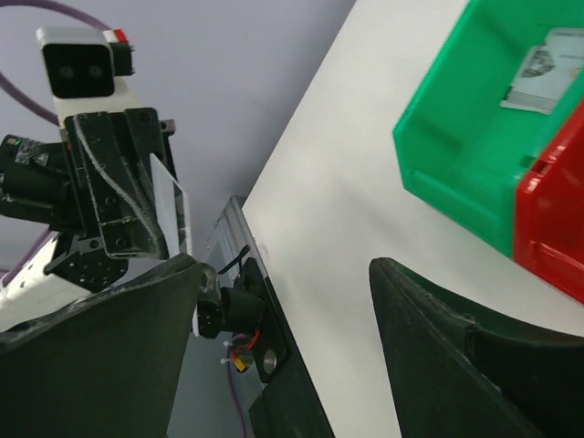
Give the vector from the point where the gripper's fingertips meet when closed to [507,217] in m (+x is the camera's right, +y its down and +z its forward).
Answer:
(0.139, -0.019, 0.073)

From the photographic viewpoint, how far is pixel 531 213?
0.680 feet

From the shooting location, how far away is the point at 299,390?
415mm

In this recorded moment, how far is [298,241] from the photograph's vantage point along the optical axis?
0.503m

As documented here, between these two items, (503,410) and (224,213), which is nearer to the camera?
(503,410)

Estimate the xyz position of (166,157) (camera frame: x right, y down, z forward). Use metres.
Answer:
(-0.094, -0.046, 0.268)

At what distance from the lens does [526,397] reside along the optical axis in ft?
0.182

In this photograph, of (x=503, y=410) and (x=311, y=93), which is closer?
(x=503, y=410)

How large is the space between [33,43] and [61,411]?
59.4cm

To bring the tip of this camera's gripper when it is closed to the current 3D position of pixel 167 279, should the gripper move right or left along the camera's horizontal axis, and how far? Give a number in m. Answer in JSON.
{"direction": "left", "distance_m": 0.035}

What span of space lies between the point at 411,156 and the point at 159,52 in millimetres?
436

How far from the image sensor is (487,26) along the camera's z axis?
272 millimetres

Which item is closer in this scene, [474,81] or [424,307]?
[424,307]

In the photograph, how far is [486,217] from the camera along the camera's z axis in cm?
24.8

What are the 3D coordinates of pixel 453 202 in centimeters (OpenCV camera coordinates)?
(12.7, -1.2, 27.7)

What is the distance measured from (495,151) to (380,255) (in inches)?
5.71

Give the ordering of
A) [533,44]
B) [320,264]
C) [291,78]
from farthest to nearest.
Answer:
[291,78] → [320,264] → [533,44]

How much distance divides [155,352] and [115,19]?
553mm

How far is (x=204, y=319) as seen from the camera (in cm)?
45.2

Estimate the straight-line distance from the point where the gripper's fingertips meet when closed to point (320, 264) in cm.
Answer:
30.6

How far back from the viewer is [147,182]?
215 millimetres

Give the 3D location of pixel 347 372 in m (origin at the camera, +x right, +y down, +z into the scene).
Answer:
(0.059, 0.162, 0.370)

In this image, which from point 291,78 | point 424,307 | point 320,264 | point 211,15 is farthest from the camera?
point 291,78

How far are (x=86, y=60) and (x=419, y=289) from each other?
25.3 cm

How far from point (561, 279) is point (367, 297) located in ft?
0.617

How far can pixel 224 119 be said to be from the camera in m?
0.641

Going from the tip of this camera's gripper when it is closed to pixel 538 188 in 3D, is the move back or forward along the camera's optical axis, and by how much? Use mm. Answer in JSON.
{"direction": "forward", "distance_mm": 48}
